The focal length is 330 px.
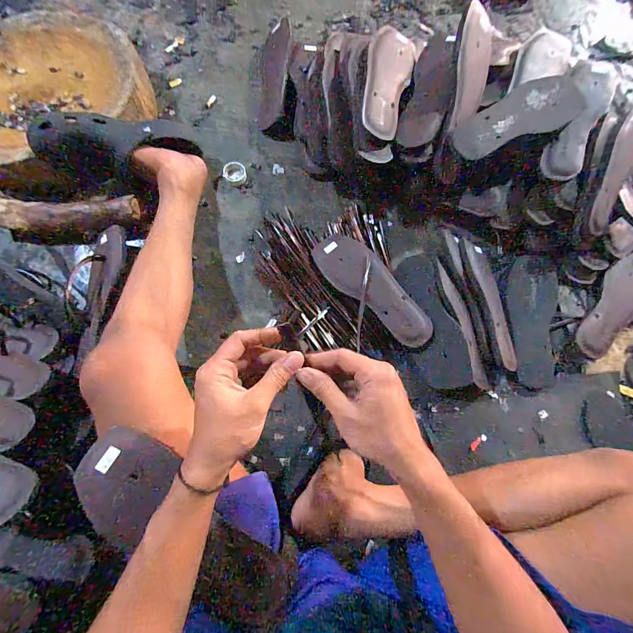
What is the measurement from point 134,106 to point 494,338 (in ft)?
2.508

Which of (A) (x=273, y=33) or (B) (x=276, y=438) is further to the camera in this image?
(A) (x=273, y=33)

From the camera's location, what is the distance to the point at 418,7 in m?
0.810

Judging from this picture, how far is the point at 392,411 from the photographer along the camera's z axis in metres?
0.289

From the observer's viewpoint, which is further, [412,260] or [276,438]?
[412,260]

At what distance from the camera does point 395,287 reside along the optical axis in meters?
0.581

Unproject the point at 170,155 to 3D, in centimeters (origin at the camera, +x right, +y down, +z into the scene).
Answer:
(-25.0, -27.6, 56.9)

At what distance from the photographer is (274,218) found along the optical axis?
2.113 ft

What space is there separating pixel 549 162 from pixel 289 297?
19.89 inches

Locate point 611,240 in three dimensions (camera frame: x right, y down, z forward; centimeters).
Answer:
(54.1, -14.0, 61.0)

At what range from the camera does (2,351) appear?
1.619 feet

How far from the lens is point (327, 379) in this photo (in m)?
0.309

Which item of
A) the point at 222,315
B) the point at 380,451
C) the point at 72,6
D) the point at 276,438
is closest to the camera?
the point at 380,451

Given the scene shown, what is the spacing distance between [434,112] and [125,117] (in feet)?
1.793

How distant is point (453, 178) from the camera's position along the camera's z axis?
0.572m

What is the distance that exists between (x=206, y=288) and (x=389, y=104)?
440 millimetres

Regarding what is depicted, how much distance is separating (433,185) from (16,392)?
0.722m

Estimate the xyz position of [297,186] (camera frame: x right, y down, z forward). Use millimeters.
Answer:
(-37, -256, 656)

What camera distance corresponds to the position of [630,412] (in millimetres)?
597

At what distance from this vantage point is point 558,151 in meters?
0.566

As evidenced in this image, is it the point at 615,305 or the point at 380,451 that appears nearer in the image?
the point at 380,451

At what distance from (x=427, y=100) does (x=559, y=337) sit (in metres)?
0.479

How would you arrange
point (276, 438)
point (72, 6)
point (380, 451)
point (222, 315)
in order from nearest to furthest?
1. point (380, 451)
2. point (276, 438)
3. point (222, 315)
4. point (72, 6)
